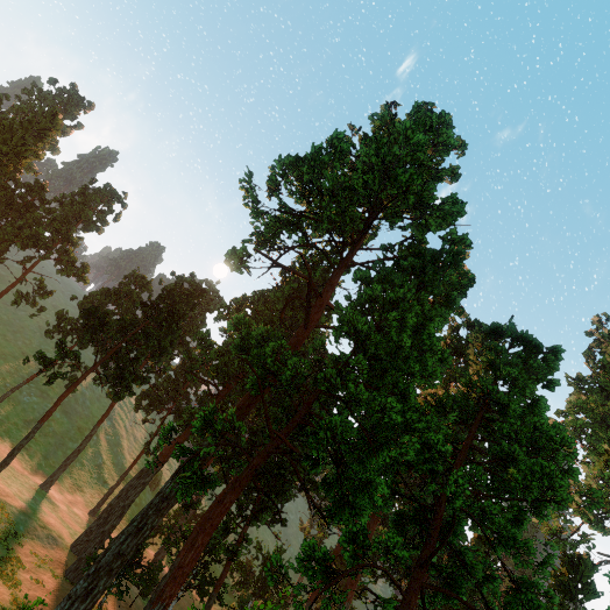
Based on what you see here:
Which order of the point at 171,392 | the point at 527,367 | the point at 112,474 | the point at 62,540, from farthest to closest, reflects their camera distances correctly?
the point at 112,474 → the point at 171,392 → the point at 62,540 → the point at 527,367

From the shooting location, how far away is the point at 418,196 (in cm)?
2420

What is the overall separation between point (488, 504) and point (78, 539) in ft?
108

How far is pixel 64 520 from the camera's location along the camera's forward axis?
1406 inches

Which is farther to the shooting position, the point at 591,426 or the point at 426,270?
the point at 591,426

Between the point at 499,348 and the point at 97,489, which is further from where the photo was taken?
the point at 97,489

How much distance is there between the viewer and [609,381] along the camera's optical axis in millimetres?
50724

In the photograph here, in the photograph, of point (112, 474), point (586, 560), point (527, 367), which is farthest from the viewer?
point (112, 474)

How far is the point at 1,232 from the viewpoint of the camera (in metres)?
40.4

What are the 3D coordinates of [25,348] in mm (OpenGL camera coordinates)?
(-48756, -7465, -61831)

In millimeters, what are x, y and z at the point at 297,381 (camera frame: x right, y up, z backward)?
(-469, -3976, -19959)

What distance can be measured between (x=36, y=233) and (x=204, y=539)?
39.9 m

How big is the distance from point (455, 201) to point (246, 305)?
25654mm

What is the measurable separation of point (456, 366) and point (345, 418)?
25.9 metres

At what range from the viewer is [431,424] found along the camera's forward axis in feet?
60.4

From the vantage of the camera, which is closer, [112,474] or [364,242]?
[364,242]

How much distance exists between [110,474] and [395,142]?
58550mm

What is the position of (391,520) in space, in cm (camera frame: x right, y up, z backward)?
(498, -1257, -2285)

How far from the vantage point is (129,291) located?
147ft

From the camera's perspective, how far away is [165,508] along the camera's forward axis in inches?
825

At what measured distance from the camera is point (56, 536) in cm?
3078

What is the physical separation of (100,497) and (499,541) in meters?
49.3

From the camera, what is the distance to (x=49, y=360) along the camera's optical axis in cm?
3048
